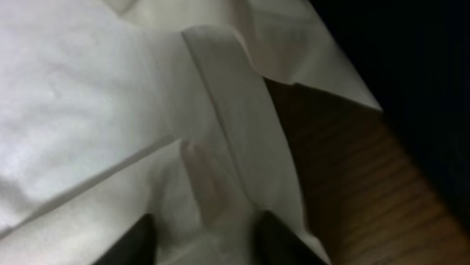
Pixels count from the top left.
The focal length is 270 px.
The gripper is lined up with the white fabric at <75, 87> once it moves 57 mm left and 43 mm up.
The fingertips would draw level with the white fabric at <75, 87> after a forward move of 42 mm.
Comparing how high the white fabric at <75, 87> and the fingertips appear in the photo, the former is higher.
